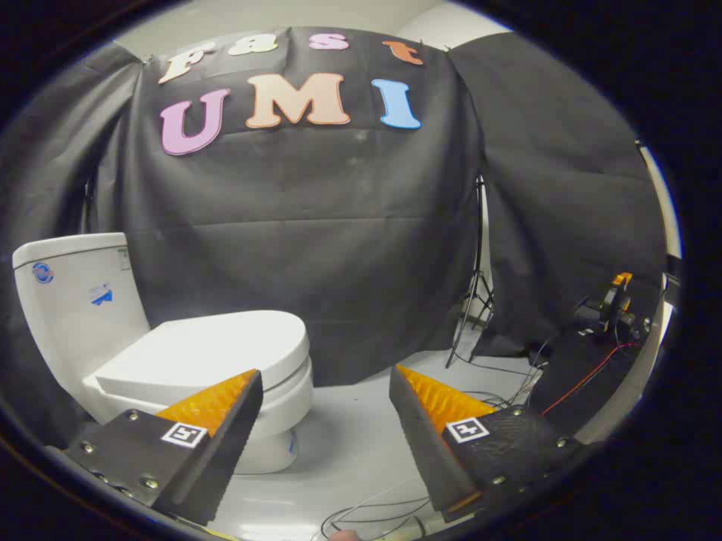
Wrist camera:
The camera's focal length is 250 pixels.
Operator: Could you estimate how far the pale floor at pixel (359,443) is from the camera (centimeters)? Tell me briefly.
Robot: The camera sees the pale floor at pixel (359,443) at a depth of 54.8 cm.
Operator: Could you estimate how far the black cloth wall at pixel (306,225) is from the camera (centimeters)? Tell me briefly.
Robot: The camera sees the black cloth wall at pixel (306,225) at a depth of 76.7 cm.
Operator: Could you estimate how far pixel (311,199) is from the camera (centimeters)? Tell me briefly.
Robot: The camera sees pixel (311,199) at a depth of 76.1 cm.
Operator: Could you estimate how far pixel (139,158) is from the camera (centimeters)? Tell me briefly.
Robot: The camera sees pixel (139,158) at a depth of 57.9 cm.
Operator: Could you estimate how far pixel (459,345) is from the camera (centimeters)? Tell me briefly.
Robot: The camera sees pixel (459,345) at a depth of 114.1 cm.
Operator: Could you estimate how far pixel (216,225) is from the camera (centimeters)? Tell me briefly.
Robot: The camera sees pixel (216,225) at a depth of 70.7 cm.
